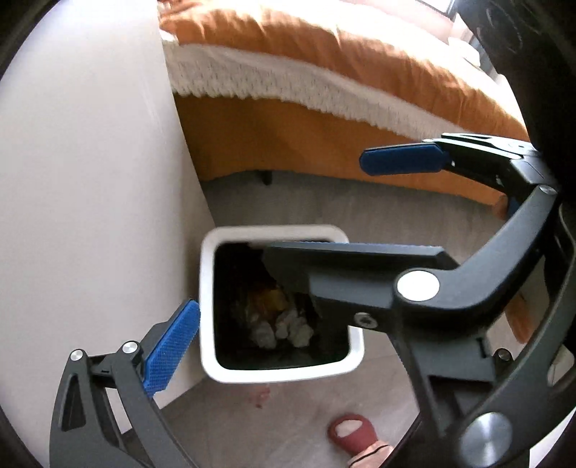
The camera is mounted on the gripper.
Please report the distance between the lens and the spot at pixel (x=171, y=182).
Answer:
23.0 centimetres
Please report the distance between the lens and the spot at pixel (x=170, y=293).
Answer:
23.0 centimetres
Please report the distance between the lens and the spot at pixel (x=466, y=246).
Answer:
69.5 centimetres
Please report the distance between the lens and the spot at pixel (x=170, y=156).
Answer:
21.7 centimetres
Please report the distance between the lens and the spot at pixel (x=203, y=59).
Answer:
23.0 centimetres
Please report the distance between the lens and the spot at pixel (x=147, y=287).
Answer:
17.5 centimetres
